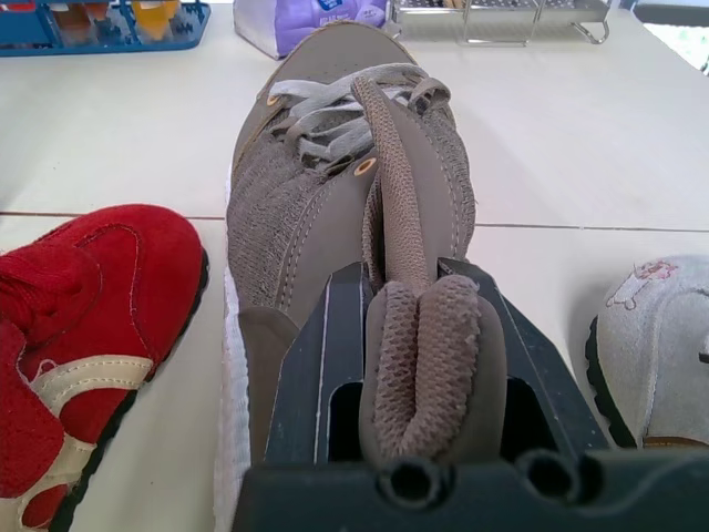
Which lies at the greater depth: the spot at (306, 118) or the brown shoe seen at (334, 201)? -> spot at (306, 118)
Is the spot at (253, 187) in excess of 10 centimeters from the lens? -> Yes.
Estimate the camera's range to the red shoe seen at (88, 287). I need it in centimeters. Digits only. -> 17
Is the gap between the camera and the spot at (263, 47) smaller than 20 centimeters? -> No.
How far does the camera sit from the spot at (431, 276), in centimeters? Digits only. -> 8
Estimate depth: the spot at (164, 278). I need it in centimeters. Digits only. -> 18
